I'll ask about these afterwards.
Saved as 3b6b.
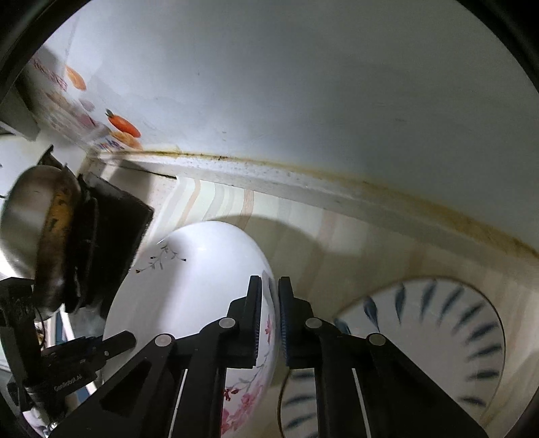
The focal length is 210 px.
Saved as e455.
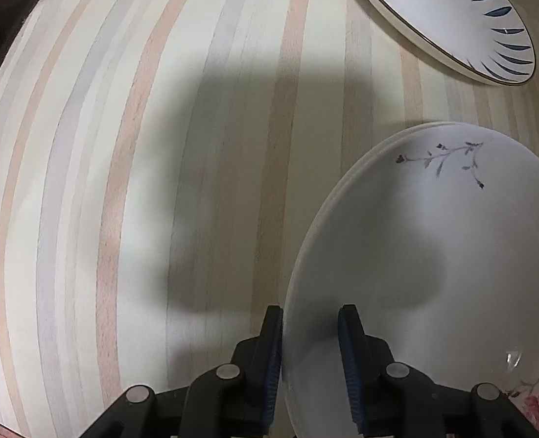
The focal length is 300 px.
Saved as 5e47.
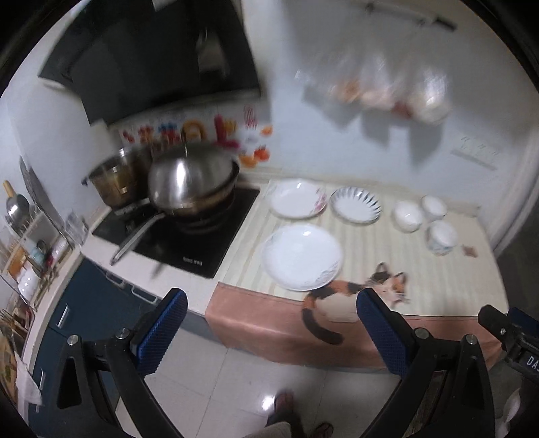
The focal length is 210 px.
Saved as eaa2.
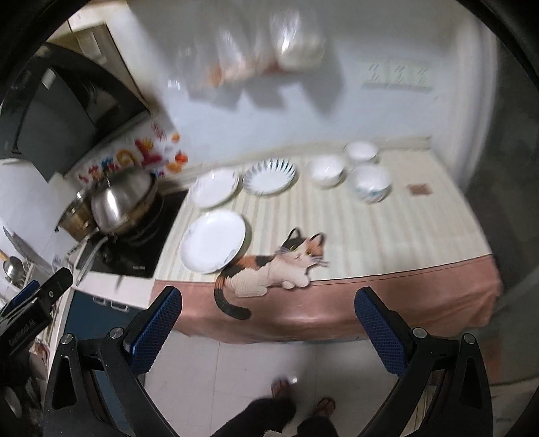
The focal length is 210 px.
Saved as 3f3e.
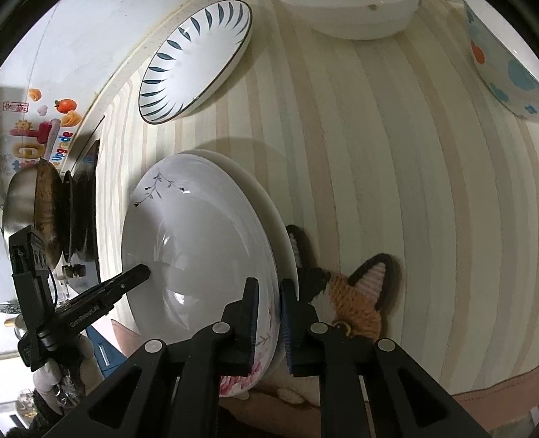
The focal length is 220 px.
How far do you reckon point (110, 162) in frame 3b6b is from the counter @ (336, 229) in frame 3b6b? 61.9 centimeters
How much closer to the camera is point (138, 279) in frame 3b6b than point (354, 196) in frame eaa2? 37.3 centimeters
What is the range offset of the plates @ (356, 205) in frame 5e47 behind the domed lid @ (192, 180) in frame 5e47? 14.7 centimeters
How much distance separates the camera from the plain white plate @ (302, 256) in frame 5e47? 56.0 centimeters
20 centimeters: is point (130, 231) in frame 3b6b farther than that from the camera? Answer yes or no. yes
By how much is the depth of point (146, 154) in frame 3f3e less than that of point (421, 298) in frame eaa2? 9.0 centimeters
